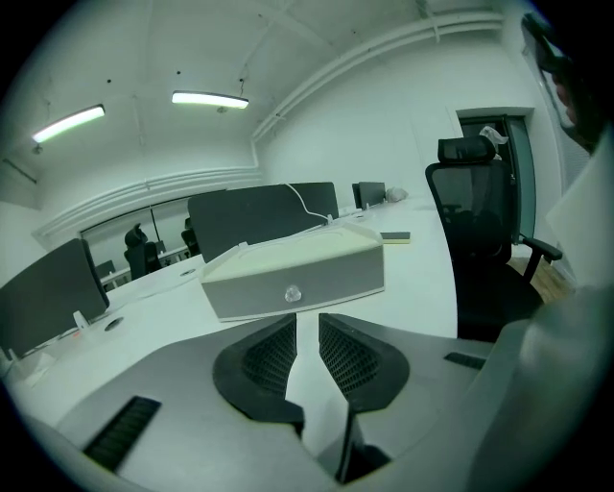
The depth of the surface at <357, 204> is 121 centimetres.
Between the surface at <173, 258> and the surface at <256, 283>, the one that lies farther from the camera is the surface at <173, 258>.
The surface at <272, 130> is at a depth of 288 centimetres.
Measured from the camera, the surface at <202, 176> is 239 centimetres away.
The surface at <256, 283> lies at a distance from the surface at <436, 258> of about 31 centimetres.
